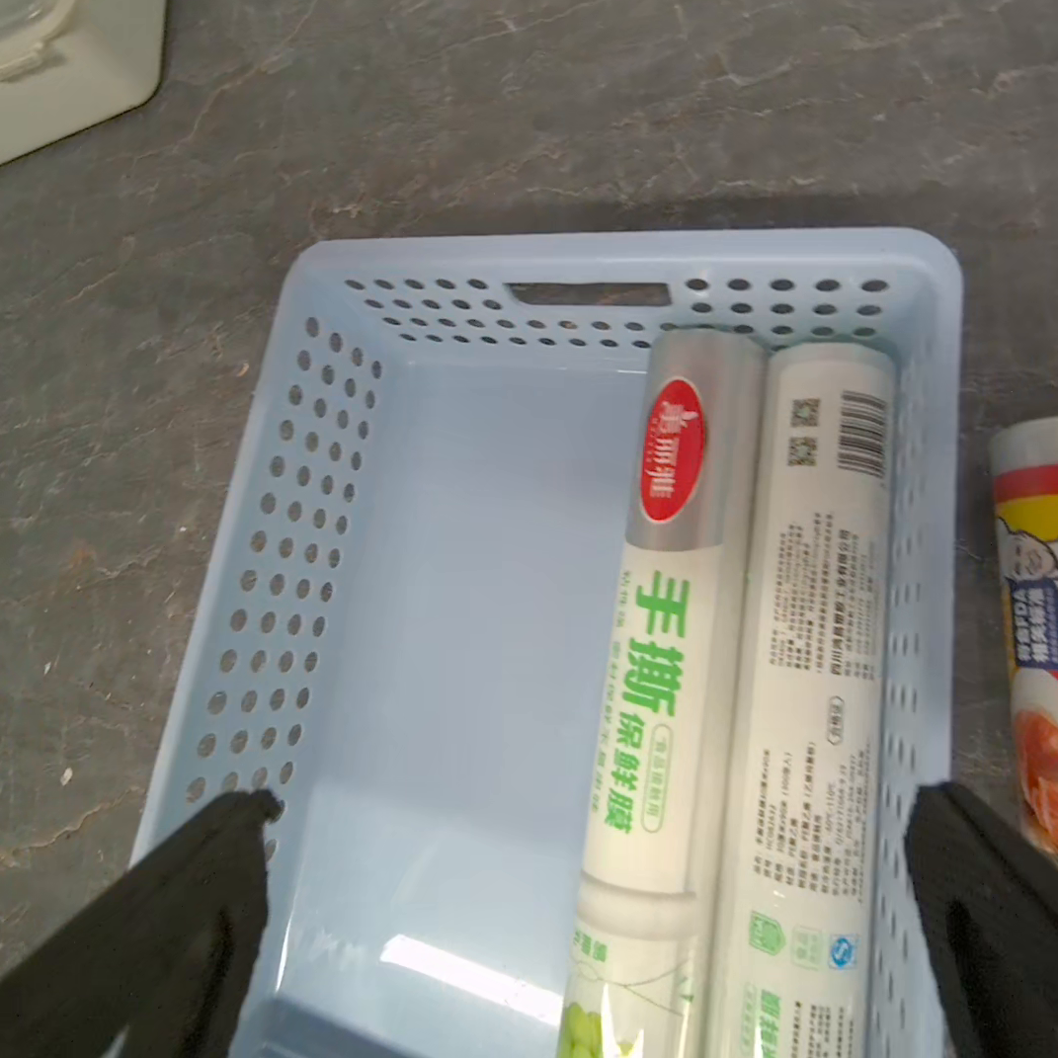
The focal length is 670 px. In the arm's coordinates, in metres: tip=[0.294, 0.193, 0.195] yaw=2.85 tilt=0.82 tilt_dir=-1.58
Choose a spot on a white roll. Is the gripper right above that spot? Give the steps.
White roll: at (804, 757)
Going straight down, the gripper lands at: (705, 764)
Error right in the picture ~ 0.033 m
Error up in the picture ~ 0.002 m
Picture right, in the arm's axes = (cos(yaw), sin(yaw)) = (cos(2.85), sin(2.85)) = (-0.958, 0.287)
Picture up, in the arm's axes = (-sin(yaw), cos(yaw)) = (-0.287, -0.958)
Move = error right * picture right + error up * picture up = 0.033 * (-0.958, 0.287) + 0.002 * (-0.287, -0.958) = (-0.032, 0.008) m
New position = tip + move = (0.294, 0.193) + (-0.032, 0.008) = (0.262, 0.201) m
Distance to move = sqrt((-0.032)**2 + 0.008**2) = 0.033 m
Lined up (within 0.02 m)? 0.033 >= 0.02, so no
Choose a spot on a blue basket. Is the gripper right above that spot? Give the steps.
Blue basket: at (389, 687)
Going straight down, the gripper lands at: (705, 764)
Error right in the picture ~ -0.150 m
Error up in the picture ~ 0.024 m
Picture right, in the arm's axes = (cos(yaw), sin(yaw)) = (cos(2.85), sin(2.85)) = (-0.958, 0.287)
Picture up, in the arm's axes = (-sin(yaw), cos(yaw)) = (-0.287, -0.958)
Move = error right * picture right + error up * picture up = -0.150 * (-0.958, 0.287) + 0.024 * (-0.287, -0.958) = (0.137, -0.066) m
New position = tip + move = (0.294, 0.193) + (0.137, -0.066) = (0.431, 0.127) m
Distance to move = sqrt(0.137**2 + (-0.066)**2) = 0.152 m
Lined up (within 0.02 m)? 0.152 >= 0.02, so no
